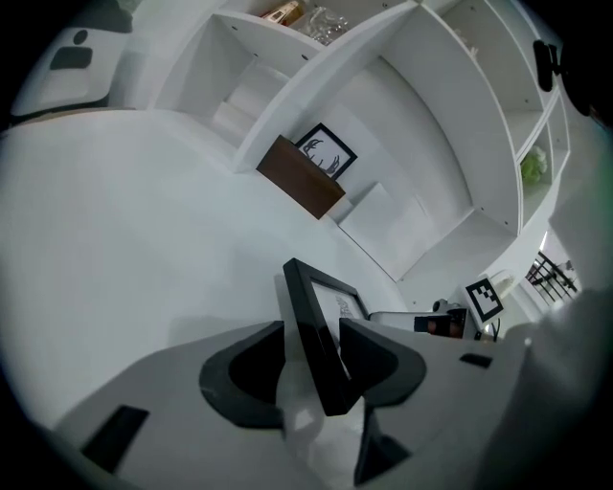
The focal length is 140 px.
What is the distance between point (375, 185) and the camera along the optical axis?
42.6 cm

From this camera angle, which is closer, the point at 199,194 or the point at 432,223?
the point at 199,194

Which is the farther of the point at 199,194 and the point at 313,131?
the point at 313,131

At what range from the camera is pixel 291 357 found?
0.103m

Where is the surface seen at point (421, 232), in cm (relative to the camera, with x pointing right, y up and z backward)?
(46.1, 6.2, -49.7)

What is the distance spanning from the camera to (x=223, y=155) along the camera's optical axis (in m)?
0.229

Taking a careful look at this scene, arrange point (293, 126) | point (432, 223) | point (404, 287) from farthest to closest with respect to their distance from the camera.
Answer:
point (404, 287) > point (432, 223) > point (293, 126)

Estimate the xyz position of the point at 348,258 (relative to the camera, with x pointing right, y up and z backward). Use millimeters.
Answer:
(96, -28, -339)

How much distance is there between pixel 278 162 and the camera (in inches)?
11.45

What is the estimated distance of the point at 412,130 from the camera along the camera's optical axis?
12.63 inches

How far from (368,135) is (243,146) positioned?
36.9cm

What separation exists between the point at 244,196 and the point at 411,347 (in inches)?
9.47

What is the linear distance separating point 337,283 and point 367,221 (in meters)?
0.375

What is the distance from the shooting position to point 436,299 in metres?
0.411

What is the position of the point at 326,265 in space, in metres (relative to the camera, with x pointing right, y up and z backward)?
(0.030, -0.031, -0.238)

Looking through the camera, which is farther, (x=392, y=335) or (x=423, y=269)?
(x=423, y=269)

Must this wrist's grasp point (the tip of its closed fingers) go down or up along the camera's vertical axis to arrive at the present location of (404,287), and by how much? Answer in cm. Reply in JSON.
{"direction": "down", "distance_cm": 12.1}

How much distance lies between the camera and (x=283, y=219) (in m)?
0.237

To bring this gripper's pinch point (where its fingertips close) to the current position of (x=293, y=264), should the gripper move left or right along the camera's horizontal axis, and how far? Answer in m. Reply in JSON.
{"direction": "left", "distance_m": 0.021}

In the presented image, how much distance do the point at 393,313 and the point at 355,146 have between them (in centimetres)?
44.7

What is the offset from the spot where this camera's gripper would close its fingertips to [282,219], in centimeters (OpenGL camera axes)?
(-5.1, 9.9, -12.4)

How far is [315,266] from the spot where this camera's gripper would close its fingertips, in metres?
0.106

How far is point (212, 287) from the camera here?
92 mm

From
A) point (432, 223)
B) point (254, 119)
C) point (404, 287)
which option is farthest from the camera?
point (404, 287)

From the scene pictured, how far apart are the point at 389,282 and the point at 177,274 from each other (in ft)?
1.968

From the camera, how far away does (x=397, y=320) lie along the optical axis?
15.0 cm

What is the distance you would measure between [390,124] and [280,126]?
13.61 inches
